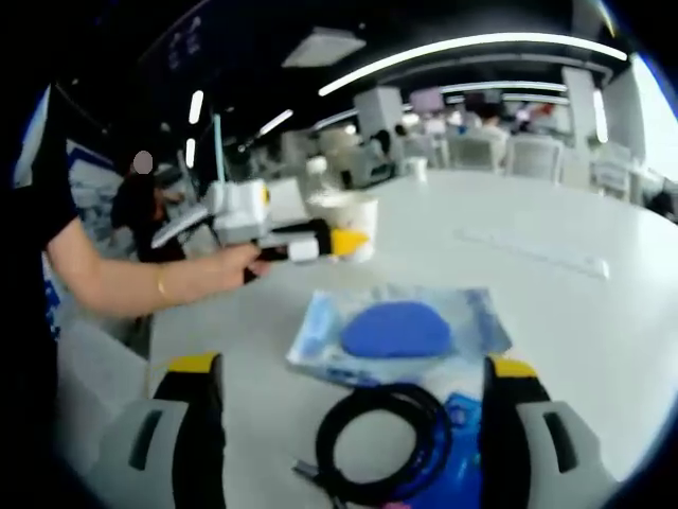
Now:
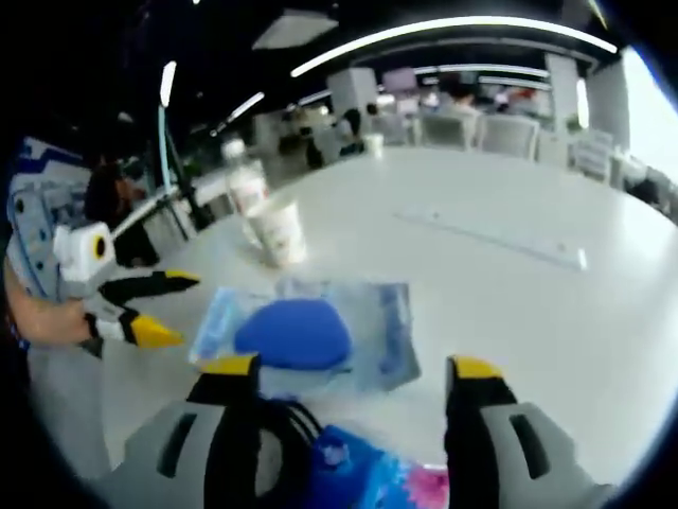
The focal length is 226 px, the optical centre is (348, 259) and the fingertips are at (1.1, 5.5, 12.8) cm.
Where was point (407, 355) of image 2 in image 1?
[500, 336]
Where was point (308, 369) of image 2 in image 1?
[419, 355]
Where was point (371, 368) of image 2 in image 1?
[473, 348]
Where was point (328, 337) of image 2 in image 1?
[433, 330]
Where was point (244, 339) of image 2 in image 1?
[349, 338]
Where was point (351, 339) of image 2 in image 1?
[451, 330]
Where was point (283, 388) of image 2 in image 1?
[400, 373]
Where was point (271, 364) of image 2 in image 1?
[384, 355]
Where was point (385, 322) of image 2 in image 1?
[476, 316]
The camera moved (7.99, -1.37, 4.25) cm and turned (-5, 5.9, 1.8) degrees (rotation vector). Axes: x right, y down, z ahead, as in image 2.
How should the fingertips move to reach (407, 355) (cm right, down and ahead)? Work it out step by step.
In image 1: (500, 336)
Lens distortion: too large to triangulate
Depth ≈ 13.2 cm
Right of the camera ≈ 3.8 cm
Down from the camera ≈ 6.2 cm
Offset = (right, down, depth) - fingertips = (3.8, 6.2, 13.2) - (1.1, 5.5, 12.8) = (2.7, 0.7, 0.4) cm
Between the fingers? maybe
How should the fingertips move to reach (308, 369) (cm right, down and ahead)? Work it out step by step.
In image 1: (419, 355)
Lens distortion: too large to triangulate
Depth ≈ 15.6 cm
Right of the camera ≈ -3.0 cm
Down from the camera ≈ 8.4 cm
Offset = (right, down, depth) - fingertips = (-3.0, 8.4, 15.6) - (1.1, 5.5, 12.8) = (-4.1, 2.9, 2.8) cm
Between the fingers? no
